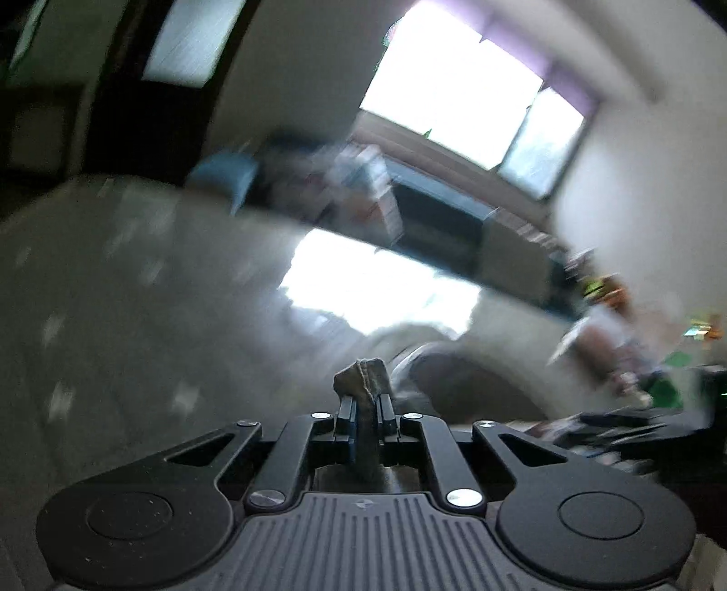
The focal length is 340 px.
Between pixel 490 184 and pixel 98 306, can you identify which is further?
pixel 490 184

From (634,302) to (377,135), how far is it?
2.19m

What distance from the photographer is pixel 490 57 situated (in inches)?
79.21

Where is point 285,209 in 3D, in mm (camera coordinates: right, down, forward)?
(-351, -446, 1328)

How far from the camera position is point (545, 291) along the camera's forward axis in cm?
206.0

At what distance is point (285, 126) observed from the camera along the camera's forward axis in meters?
1.61

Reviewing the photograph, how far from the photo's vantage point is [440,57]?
6.627ft

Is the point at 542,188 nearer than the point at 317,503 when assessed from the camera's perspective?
No

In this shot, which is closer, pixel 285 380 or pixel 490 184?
pixel 285 380

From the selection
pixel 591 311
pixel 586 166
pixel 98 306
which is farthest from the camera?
pixel 586 166

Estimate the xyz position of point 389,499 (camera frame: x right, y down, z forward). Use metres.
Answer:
(0.004, 0.036, 0.061)

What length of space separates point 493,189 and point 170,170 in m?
2.43

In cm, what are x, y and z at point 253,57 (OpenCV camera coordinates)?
(-62.5, -138.8, 134.2)

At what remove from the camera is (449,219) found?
1916mm

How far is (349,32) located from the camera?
1.36m

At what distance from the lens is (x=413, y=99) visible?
7.298 feet

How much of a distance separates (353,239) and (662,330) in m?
1.98

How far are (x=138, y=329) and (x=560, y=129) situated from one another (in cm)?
337.2

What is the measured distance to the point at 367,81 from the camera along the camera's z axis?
1.56 m

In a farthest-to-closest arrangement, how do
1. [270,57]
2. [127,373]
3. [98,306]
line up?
[270,57]
[98,306]
[127,373]

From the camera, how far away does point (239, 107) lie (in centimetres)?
148.9

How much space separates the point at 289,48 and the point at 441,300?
1.73m

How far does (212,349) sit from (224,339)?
16 mm
